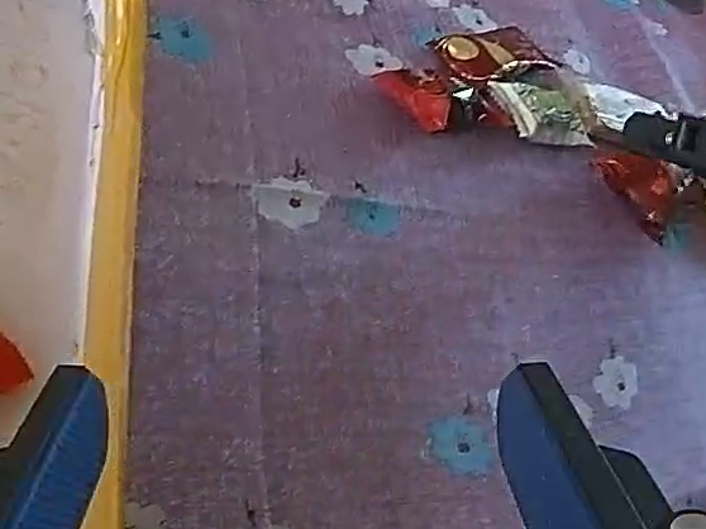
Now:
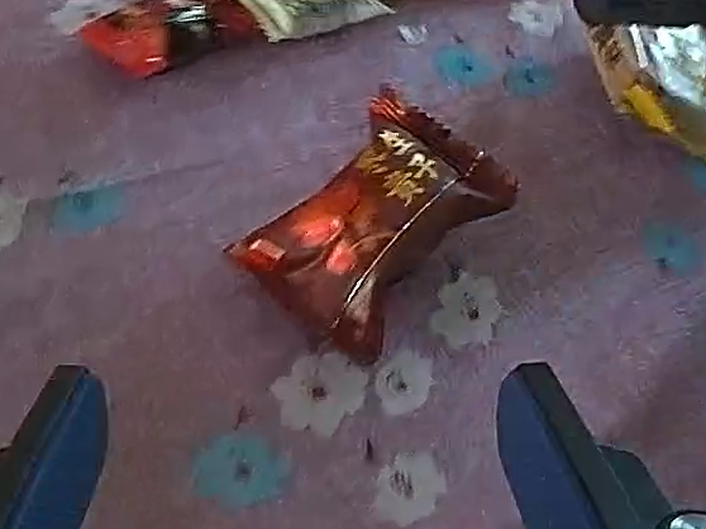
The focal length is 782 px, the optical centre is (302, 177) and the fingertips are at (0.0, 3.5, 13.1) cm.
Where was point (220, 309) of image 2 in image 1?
[460, 326]
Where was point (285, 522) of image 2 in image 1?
[487, 491]
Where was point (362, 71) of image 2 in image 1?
[569, 185]
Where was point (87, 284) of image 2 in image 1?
[368, 276]
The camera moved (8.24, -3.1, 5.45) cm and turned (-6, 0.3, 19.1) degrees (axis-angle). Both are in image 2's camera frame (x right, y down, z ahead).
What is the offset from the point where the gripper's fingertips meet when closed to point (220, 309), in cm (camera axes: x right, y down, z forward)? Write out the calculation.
Match in image 1: (460, 326)
Lens distortion: small
Corrected for the turn = (460, 326) rotated by (6, -0.3, -19.1) degrees = (480, 186)
Disparity in x = 480 − 220 = 260 px
Pixels from centre = 480 − 302 = 178 px
Depth = (focal length × move right − pixels from centre × move ahead) / disparity = (782 × 8.24 − 178 × 5.45) / 260 = (6443.68 − 970.1) / 260 = 5473.58 / 260 = 21.1 cm
Right of the camera = (x − centre x) × depth / focal length = (220 − 302) × 21.1 / 782 = -2.2 cm
Down from the camera = (y − centre y) × depth / focal length = (309 − 177) × 21.1 / 782 = 3.6 cm
From the fingertips = (right, down, depth) − fingertips = (-2.2, 3.6, 21.1) − (0.0, 3.5, 13.1) = (-2.2, 0.1, 8.0) cm
If I closed now, would that point be between the fingertips? no
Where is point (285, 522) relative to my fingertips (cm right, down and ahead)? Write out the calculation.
Match in image 1: (487, 491)
Lens distortion: too large to triangulate
Depth by eye ≈ 16.9 cm
Right of the camera ≈ -0.4 cm
Down from the camera ≈ 8.0 cm
From the fingertips = (right, down, depth) − fingertips = (-0.4, 8.0, 16.9) − (0.0, 3.5, 13.1) = (-0.4, 4.5, 3.8) cm
If I closed now, would that point be between the fingertips? no
